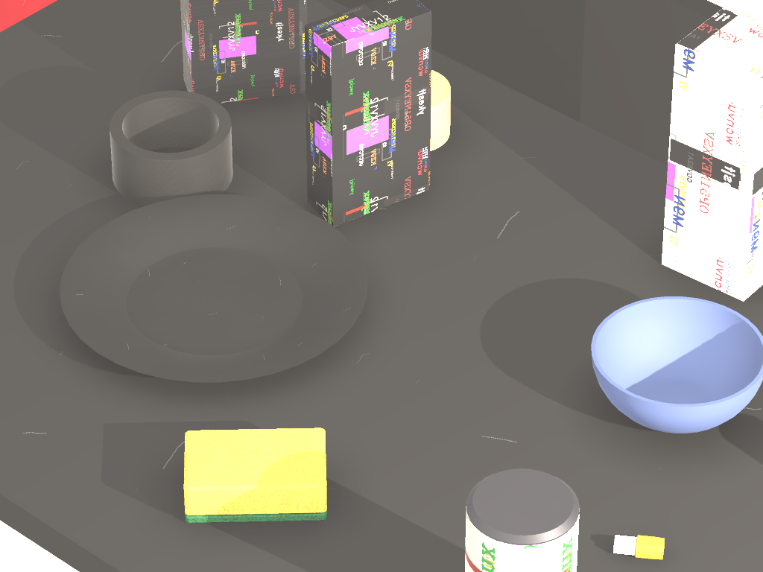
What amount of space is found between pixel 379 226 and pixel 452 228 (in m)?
0.057

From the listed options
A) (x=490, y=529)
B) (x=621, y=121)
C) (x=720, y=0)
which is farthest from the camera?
(x=720, y=0)

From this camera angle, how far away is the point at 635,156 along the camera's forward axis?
8.909 feet

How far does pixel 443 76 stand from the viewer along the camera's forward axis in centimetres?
273.1

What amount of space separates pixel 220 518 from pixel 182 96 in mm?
458

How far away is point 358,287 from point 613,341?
0.205 metres

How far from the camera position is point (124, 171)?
8.710 feet

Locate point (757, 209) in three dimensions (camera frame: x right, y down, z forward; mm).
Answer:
(278, -57, 2522)

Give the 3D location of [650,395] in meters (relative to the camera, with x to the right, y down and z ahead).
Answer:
(0.195, 0.079, 2.473)

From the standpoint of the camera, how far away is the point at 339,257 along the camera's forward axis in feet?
8.482

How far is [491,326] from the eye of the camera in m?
2.543

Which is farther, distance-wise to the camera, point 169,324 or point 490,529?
point 169,324

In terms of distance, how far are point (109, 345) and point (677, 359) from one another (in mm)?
417

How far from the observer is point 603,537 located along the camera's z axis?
235.7 cm

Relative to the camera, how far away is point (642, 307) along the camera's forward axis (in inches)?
97.82

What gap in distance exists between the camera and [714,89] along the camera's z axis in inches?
97.51
